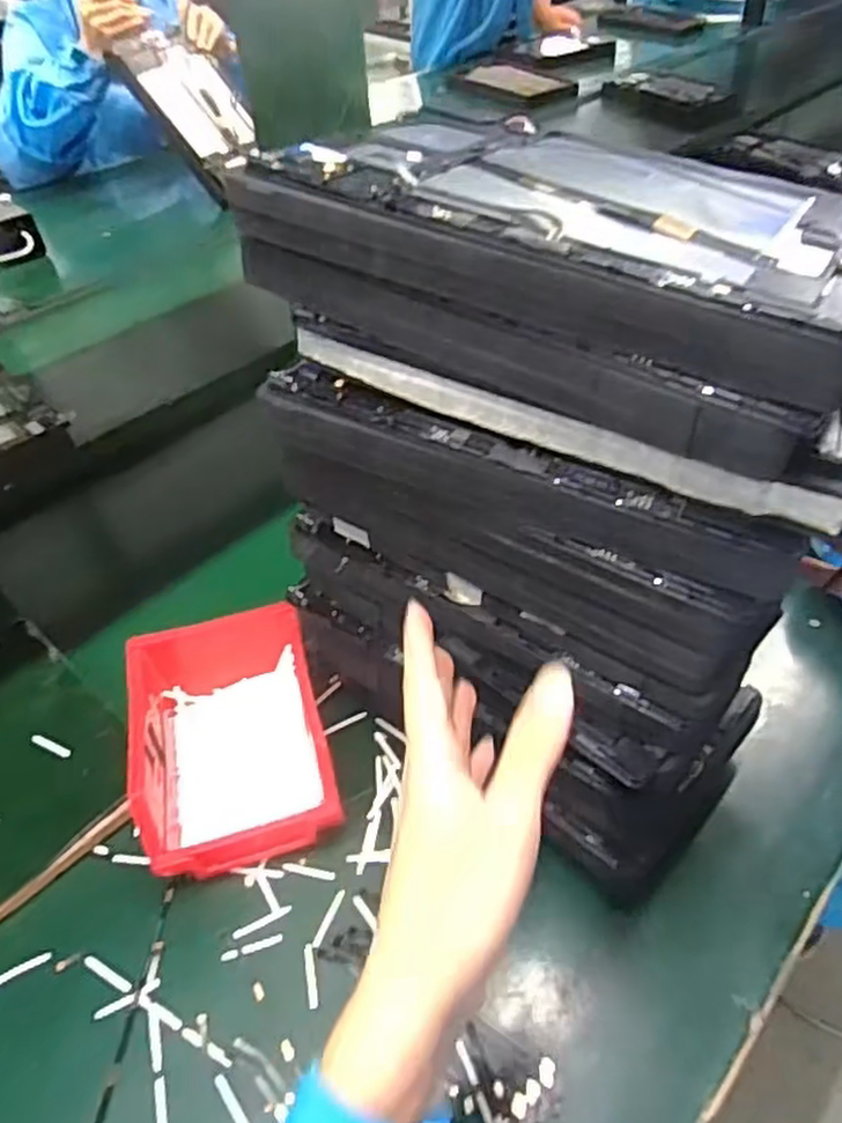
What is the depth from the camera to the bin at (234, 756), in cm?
48.7
